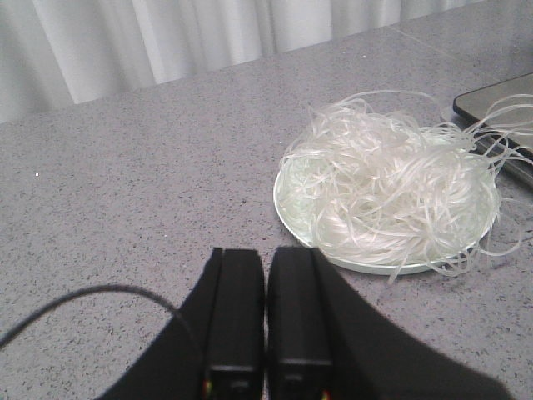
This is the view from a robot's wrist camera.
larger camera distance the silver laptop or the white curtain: the white curtain
